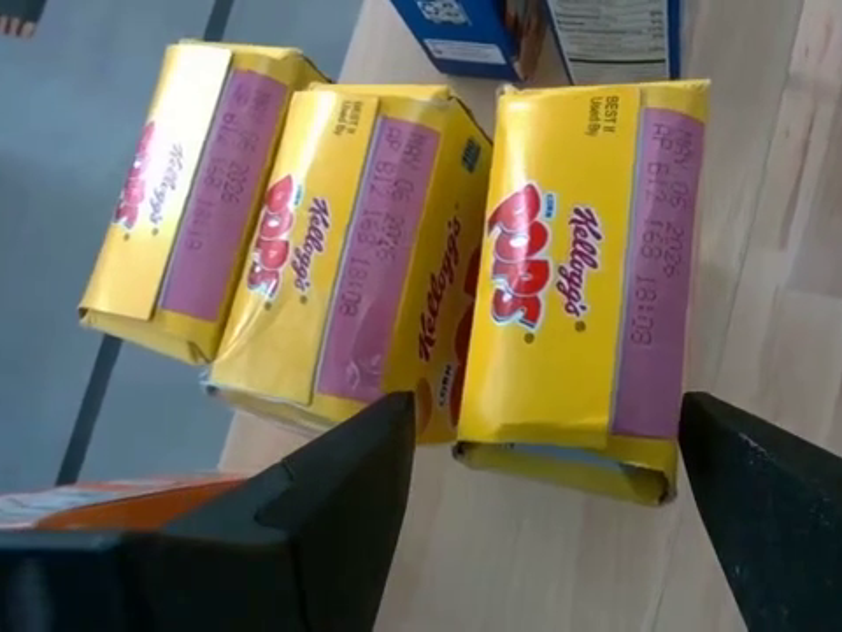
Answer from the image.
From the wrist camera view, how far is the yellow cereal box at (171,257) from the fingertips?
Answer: 88 millimetres.
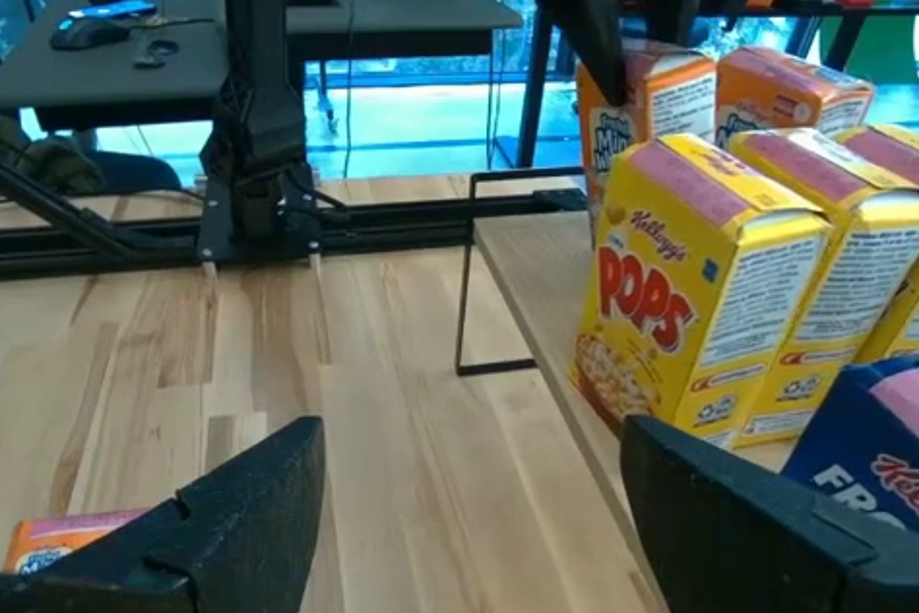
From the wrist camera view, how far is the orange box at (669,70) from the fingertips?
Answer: 261 millimetres.
